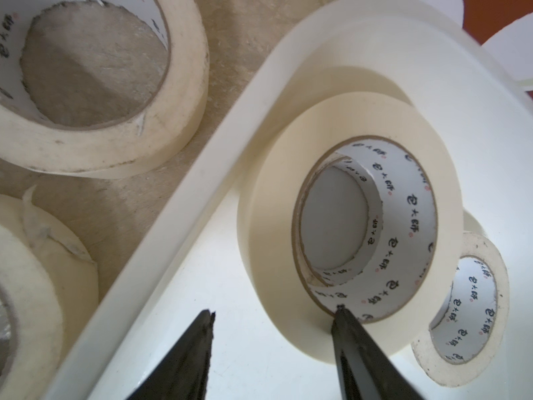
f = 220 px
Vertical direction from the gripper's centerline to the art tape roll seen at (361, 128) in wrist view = up
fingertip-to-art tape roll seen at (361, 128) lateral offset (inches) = 1.5 right
